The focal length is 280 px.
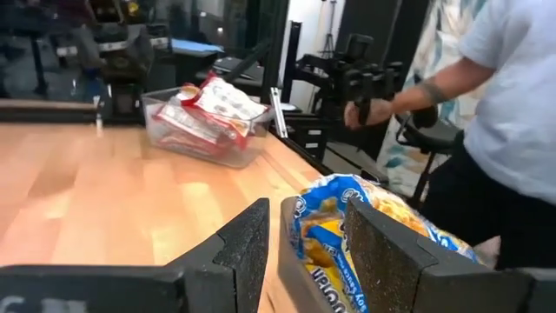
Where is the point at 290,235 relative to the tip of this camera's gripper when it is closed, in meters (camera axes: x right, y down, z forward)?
(0.000, 0.055, 0.165)

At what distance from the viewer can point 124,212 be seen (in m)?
0.371

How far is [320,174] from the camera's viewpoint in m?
0.590

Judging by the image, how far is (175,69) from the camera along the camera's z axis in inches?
43.46

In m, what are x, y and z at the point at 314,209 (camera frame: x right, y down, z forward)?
(0.032, 0.048, 0.269)

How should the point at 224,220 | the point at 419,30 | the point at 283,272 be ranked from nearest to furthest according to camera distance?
the point at 283,272
the point at 224,220
the point at 419,30

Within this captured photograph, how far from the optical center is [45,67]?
269.1 cm

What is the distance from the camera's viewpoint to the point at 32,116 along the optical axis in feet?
1.897

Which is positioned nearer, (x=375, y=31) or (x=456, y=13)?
(x=456, y=13)

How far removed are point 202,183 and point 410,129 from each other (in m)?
1.501

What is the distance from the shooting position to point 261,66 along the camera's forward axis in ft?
2.572

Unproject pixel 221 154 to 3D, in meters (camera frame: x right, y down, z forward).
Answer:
(-0.112, -0.009, 0.539)

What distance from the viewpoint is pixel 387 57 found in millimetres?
2717

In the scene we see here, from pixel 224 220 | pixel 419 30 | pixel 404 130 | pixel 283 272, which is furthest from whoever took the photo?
pixel 419 30

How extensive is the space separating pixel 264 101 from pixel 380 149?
2097mm

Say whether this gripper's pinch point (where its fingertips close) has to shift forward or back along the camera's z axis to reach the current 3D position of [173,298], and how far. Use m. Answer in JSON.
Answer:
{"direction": "back", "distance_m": 0.074}

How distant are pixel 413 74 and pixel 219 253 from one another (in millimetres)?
2705

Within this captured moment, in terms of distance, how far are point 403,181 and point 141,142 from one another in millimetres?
2240

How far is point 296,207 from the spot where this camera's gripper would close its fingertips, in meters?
0.168

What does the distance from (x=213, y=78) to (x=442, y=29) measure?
2.254 meters

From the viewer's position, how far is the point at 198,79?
1137 millimetres

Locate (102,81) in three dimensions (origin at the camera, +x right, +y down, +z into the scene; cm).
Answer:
(-39.0, -17.1, 61.2)

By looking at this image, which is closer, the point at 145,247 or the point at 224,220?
the point at 145,247

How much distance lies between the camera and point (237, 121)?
513 millimetres

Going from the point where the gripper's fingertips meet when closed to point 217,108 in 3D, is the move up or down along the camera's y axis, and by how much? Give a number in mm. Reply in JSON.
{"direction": "up", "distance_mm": 113}

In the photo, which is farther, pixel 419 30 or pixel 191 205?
pixel 419 30

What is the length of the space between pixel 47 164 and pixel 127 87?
25.0cm
